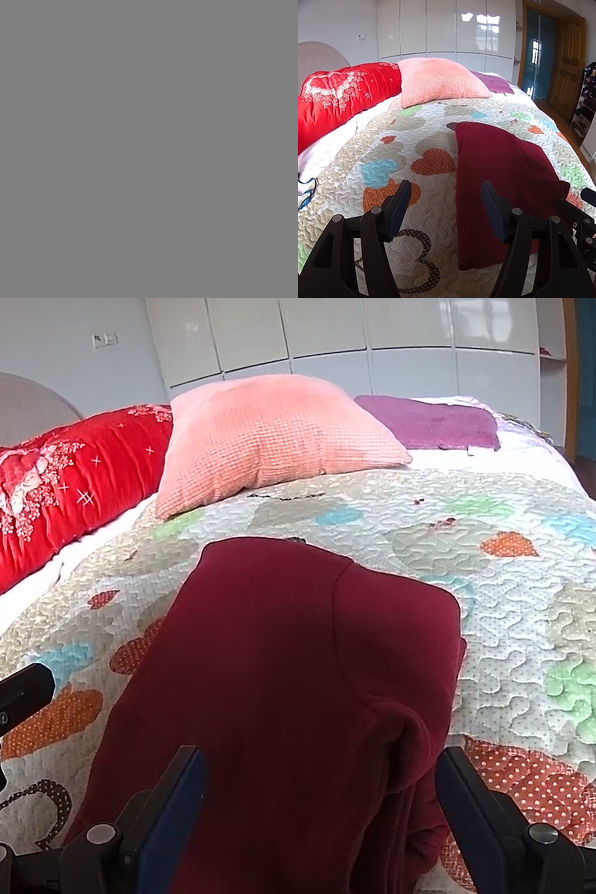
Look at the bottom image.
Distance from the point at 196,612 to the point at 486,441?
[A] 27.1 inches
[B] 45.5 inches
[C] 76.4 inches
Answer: [A]
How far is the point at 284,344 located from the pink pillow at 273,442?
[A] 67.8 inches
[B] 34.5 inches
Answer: [A]
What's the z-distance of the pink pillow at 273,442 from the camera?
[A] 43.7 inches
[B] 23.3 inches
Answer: [B]
